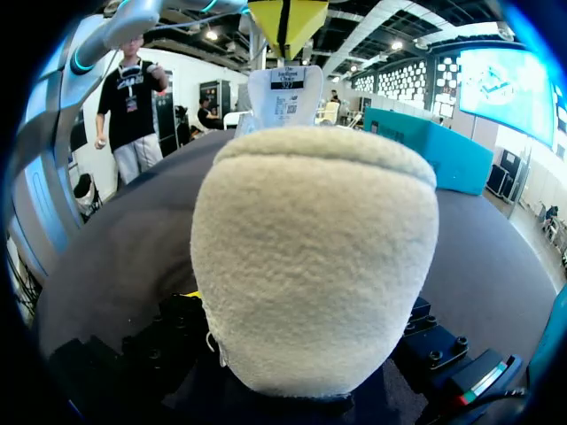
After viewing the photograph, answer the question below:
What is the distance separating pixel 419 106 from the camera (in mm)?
4426

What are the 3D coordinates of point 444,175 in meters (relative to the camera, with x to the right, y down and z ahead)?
(0.334, -0.095, 0.315)

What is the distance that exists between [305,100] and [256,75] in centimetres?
5.3

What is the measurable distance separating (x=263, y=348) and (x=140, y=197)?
34.9 cm

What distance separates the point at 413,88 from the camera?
4253 mm

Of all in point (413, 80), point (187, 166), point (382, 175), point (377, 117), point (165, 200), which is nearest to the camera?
point (382, 175)

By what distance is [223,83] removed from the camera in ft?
11.491

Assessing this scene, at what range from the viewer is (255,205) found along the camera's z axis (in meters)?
0.040

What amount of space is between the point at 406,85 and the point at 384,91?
893 millimetres

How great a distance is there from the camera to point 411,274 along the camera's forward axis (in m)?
0.041

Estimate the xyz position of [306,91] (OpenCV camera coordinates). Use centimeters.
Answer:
(0.9, -11.3, 14.0)

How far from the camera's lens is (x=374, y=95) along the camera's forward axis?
488.6 centimetres

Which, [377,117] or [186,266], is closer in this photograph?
[186,266]

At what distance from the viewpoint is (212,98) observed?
11.795 ft

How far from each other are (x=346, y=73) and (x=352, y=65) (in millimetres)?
412

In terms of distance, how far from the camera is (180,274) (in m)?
0.139

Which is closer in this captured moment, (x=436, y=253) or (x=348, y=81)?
(x=436, y=253)

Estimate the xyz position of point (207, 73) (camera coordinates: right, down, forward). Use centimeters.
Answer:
(-223.3, -364.6, 327.9)

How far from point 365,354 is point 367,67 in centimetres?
775.9

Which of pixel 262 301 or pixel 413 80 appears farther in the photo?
pixel 413 80

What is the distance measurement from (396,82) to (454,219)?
7.089 meters

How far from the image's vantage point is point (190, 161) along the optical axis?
1.280 ft

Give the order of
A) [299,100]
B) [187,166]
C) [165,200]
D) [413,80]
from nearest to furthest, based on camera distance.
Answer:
[299,100] < [165,200] < [187,166] < [413,80]
